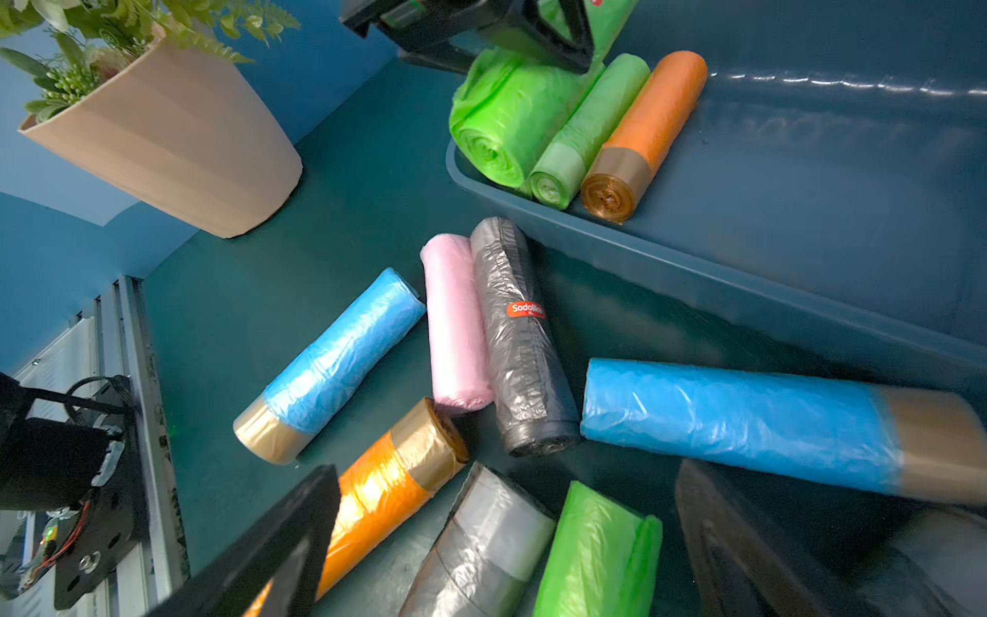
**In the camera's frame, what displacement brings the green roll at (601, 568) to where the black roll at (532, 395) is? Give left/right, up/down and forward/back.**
Left by 1.0 in, up by 2.3 in, forward by 1.6 in

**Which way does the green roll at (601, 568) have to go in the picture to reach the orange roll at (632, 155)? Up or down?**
Up

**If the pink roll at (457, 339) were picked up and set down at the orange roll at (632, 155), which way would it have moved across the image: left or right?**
Right

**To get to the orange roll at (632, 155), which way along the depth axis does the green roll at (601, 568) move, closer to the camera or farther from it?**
Farther

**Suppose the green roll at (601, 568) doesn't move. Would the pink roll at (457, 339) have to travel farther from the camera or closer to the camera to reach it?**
Closer

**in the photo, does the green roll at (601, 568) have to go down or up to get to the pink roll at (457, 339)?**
Up

